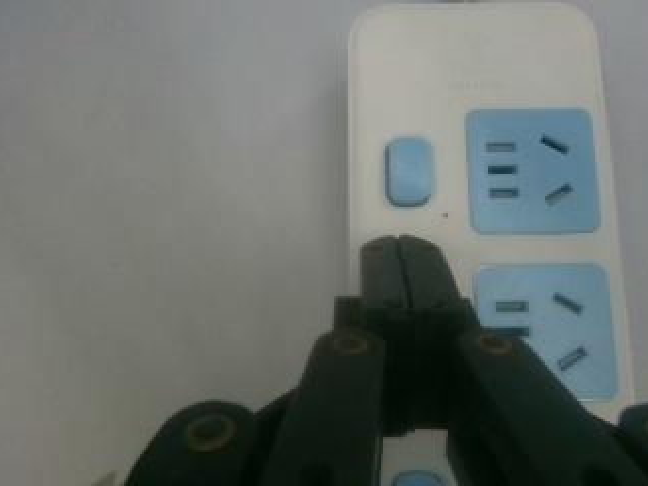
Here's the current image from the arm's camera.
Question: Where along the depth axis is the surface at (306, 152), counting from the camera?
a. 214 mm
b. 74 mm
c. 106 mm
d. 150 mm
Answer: d

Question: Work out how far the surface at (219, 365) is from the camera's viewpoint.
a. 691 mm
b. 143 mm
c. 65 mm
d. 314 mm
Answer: b

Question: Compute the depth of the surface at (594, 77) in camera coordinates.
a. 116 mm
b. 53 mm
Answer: a

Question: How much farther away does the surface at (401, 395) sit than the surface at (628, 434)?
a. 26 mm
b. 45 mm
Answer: a

